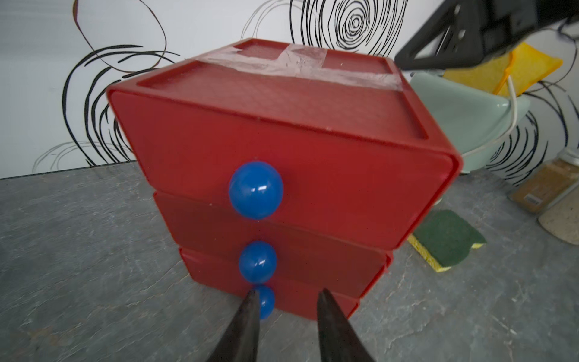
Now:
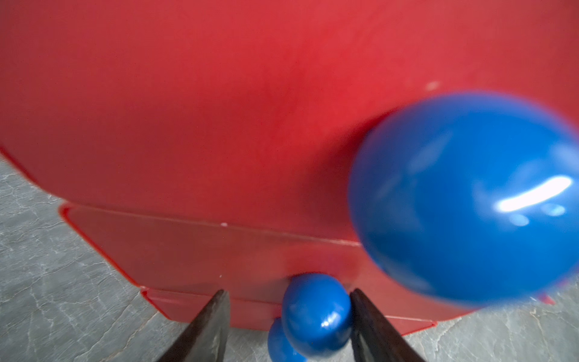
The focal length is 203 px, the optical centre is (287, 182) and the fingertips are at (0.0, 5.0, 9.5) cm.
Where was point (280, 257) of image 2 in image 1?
[240, 228]
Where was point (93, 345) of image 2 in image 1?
[150, 286]
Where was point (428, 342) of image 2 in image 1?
[382, 340]
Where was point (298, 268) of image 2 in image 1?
[250, 237]
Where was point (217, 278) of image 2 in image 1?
[214, 241]
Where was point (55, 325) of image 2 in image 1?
[133, 271]
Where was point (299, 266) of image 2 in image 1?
[251, 235]
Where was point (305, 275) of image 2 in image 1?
[254, 240]
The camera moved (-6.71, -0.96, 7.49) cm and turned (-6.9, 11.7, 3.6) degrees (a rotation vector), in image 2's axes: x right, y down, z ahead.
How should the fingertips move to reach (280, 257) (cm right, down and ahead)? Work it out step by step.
Match in image 1: (240, 228)
Lens distortion: small
Without the rotation = (240, 228) rotated by (6.9, -11.7, -3.6) degrees = (197, 209)
Shift in x = 197 − 280 = -83 px
Pixels from centre = 197 − 287 = -90 px
Depth = (focal length × move right − pixels from centre × move ahead) / shift = (203 × (-6.71) − (-90) × 7.49) / (-83) = (-1362.13 − (-674.1)) / (-83) = -688.03 / (-83) = 8.3 cm
Right of the camera ≈ -0.3 cm
Down from the camera ≈ 2.9 cm
Offset = (right, down, depth) − fingertips = (-0.3, 2.9, 8.3) − (0.0, 5.0, 9.5) = (-0.3, -2.1, -1.2) cm
Between the fingers? no
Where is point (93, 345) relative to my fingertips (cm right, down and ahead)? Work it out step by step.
Match in image 1: (150, 286)
Lens distortion: small
Without the rotation = (150, 286) rotated by (6.9, -11.7, -3.6) degrees = (98, 282)
Shift in y = 282 − 345 = -63 px
Pixels from centre = 282 − 182 = 100 px
Depth = (focal length × move down − pixels from centre × move ahead) / shift = (203 × (-0.96) − 100 × 7.49) / (-63) = (-194.88 − 749) / (-63) = -943.88 / (-63) = 15.0 cm
Right of the camera ≈ -14.4 cm
Down from the camera ≈ 11.3 cm
Offset = (right, down, depth) − fingertips = (-14.4, 11.3, 15.0) − (0.0, 5.0, 9.5) = (-14.4, 6.3, 5.5) cm
Between the fingers? no
